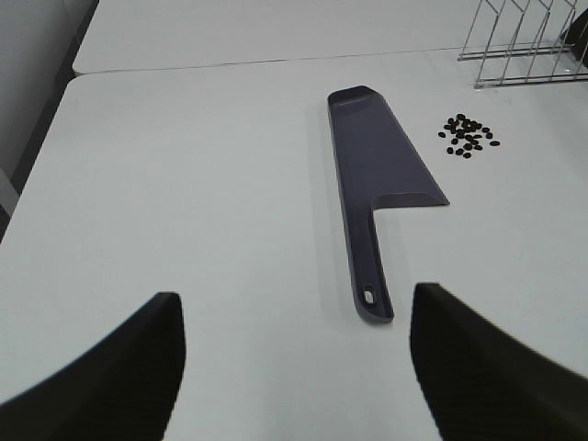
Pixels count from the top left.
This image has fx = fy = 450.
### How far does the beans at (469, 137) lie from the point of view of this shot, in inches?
20.8 inches.

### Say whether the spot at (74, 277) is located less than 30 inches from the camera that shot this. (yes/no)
Yes.

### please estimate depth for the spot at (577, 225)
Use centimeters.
44.4 centimeters.

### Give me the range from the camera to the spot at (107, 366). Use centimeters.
8.1 centimeters.

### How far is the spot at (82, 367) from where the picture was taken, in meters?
0.082 meters.

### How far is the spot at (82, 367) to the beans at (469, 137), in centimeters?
51.9 centimeters.

